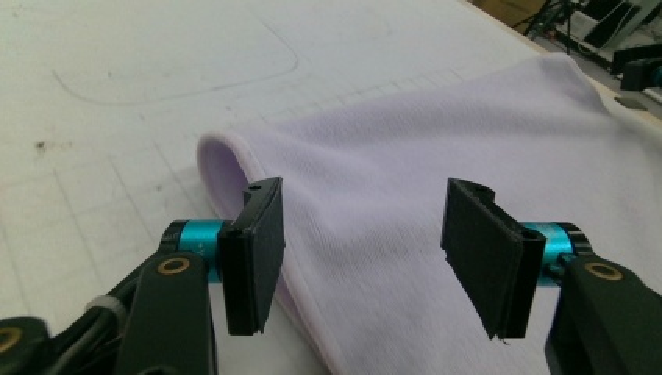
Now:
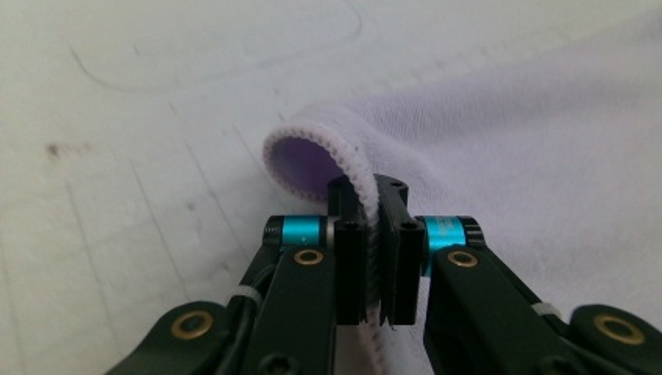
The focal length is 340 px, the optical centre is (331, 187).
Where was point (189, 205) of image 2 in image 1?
[157, 187]
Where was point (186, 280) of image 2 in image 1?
[156, 238]
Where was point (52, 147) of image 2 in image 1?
[40, 144]
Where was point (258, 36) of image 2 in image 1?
[213, 68]
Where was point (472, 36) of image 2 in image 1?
[386, 73]
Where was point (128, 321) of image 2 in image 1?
[109, 266]
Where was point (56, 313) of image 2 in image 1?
[50, 261]
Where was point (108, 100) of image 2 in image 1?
[87, 111]
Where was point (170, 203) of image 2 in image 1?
[142, 186]
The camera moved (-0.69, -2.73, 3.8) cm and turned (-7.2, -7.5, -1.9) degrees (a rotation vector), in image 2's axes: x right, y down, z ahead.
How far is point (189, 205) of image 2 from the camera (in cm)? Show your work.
Match in image 1: (157, 187)
Lens distortion: small
Corrected for the turn = (157, 187) rotated by (7.2, 7.5, 1.9) degrees = (210, 140)
Shift in y = 140 - 205 = -65 px
Pixels from centre = 140 - 187 = -47 px
Depth = (focal length * move down - pixels from centre * move ahead) / shift = (340 * (-2.73) - (-47) * 3.8) / (-65) = (-928.2 - (-178.6)) / (-65) = -749.6 / (-65) = 11.5 cm
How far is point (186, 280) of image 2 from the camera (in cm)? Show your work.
Match in image 1: (156, 238)
Lens distortion: small
Corrected for the turn = (156, 238) rotated by (7.2, 7.5, 1.9) degrees = (210, 189)
Shift in y = 189 - 280 = -91 px
Pixels from centre = 189 - 187 = 2 px
Depth = (focal length * move down - pixels from centre * move ahead) / shift = (340 * (-2.73) - 2 * 3.8) / (-91) = (-928.2 - 7.6) / (-91) = -935.8 / (-91) = 10.3 cm
